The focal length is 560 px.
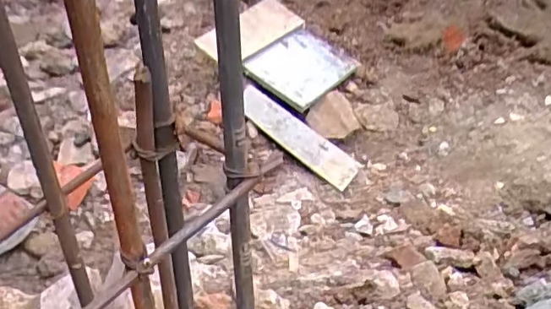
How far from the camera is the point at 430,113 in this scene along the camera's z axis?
1244 millimetres

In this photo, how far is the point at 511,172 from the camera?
109.5cm

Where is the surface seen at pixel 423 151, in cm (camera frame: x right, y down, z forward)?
(31.2, -0.6, 118.3)

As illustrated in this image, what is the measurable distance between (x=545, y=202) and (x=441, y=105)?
313mm

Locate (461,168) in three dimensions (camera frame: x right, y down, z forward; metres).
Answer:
(0.370, 0.028, 1.118)

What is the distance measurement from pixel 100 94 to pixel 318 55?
110.9 cm

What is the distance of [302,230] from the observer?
1003 mm

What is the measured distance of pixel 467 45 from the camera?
4.305ft

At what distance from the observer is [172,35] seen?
139.0 centimetres

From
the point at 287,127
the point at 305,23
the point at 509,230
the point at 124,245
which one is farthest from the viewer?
the point at 305,23

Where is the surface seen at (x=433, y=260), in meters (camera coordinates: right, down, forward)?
(0.247, 0.165, 0.876)

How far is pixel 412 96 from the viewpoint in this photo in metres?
1.262

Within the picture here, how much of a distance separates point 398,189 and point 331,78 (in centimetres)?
30.7

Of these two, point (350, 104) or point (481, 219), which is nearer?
point (481, 219)

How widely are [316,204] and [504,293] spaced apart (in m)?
0.376

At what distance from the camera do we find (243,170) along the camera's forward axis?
0.233 meters

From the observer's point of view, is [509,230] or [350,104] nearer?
[509,230]

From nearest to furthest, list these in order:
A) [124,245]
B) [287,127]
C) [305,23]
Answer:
[124,245], [287,127], [305,23]

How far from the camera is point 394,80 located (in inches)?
52.27

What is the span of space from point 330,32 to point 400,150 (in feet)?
1.131

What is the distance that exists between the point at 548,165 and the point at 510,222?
17.9 centimetres

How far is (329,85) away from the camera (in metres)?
1.237

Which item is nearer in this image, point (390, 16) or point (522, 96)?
point (522, 96)
